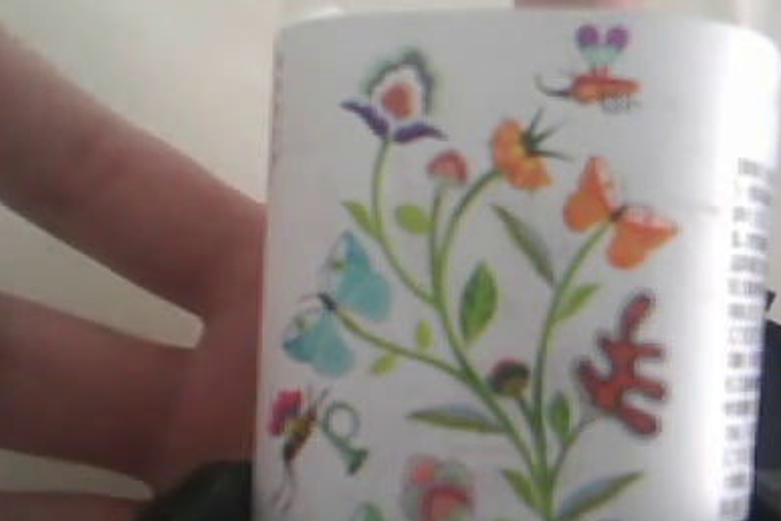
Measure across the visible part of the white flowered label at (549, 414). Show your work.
Actual size ≈ 5.0 cm
Edges: (261, 399), (754, 426)
Apparent size = √((754 − 261)² + (426 − 399)²) = 494 px
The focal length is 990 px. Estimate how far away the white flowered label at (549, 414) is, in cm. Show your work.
Depth = focal length × actual size ÷ apparent size = 990 × 5.0 ÷ 494 = 10.0 cm
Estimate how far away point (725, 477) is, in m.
0.098
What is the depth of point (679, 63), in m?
0.094
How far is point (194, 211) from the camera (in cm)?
13.9
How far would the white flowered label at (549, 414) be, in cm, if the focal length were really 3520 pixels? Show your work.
Depth = focal length × actual size ÷ apparent size = 3520 × 5.0 ÷ 494 = 35.6 cm
